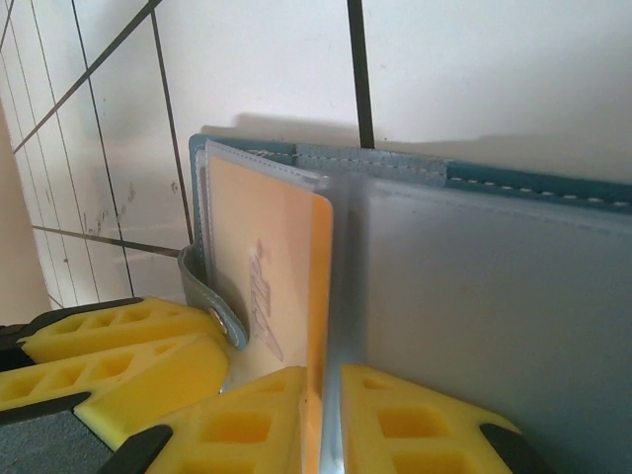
**Question:** Can you tell how far the surface at x=437, y=200 is from the camera in metres?
**Answer:** 0.072 m.

**Question:** Is the surface at x=372, y=329 more distant from the camera than 0.2 m? Answer yes or no.
**Answer:** No.

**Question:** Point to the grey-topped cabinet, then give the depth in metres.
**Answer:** I can't tell, because I don't see any grey-topped cabinet.

**Question:** Is there an orange card in this image? Answer yes or no.
**Answer:** Yes.

